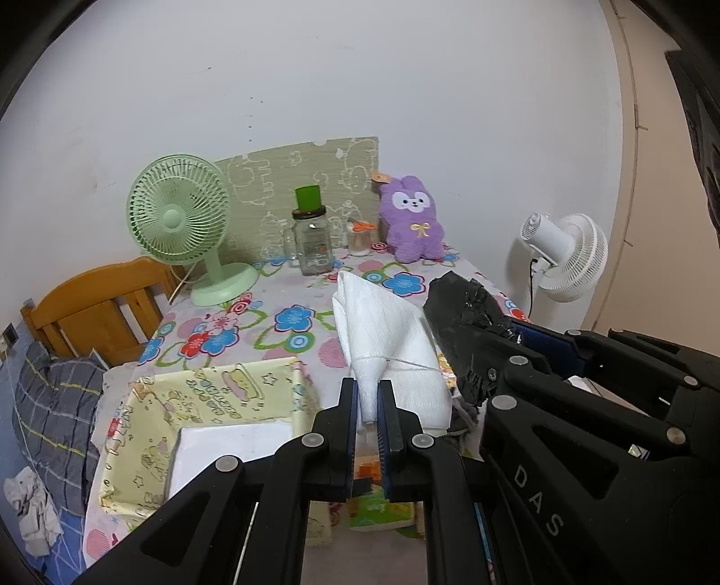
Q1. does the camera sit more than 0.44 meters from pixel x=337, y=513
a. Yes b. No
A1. b

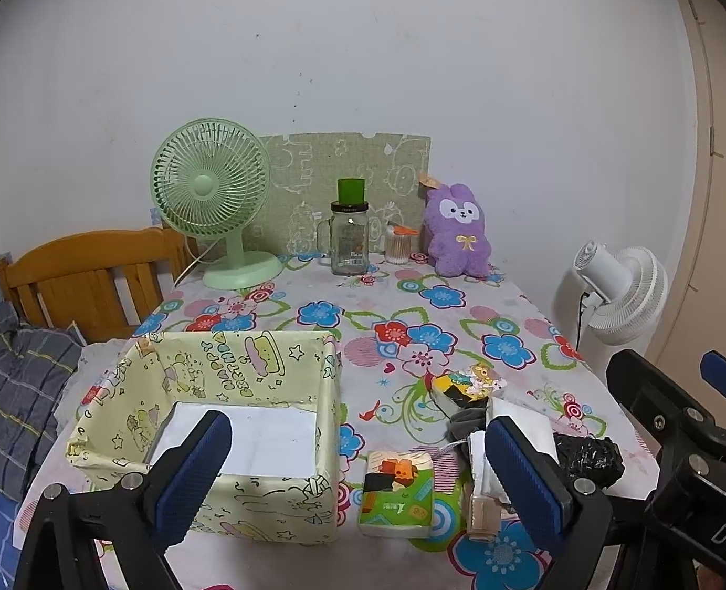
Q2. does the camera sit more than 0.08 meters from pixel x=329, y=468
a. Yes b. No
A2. a

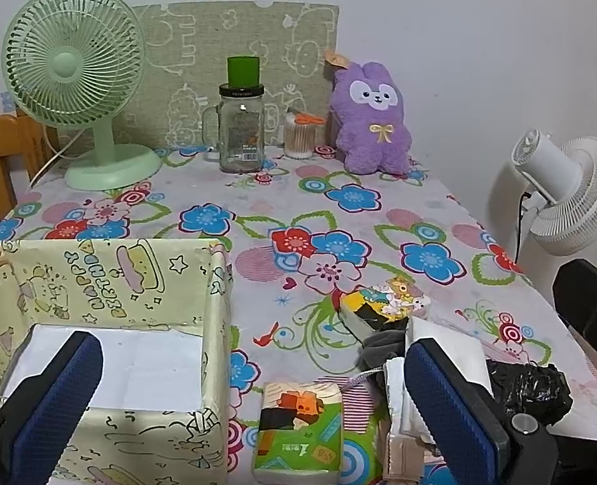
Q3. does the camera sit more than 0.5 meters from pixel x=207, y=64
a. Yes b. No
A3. a

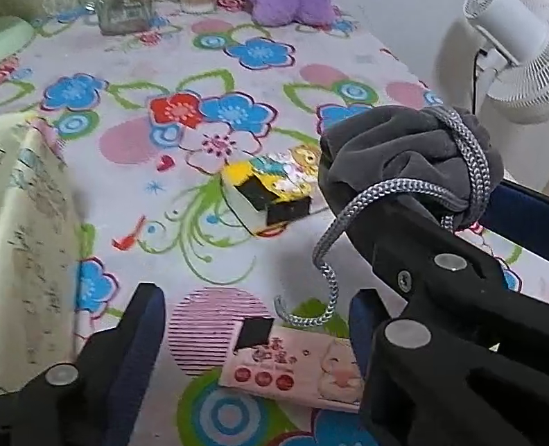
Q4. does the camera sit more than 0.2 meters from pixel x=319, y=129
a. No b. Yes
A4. b

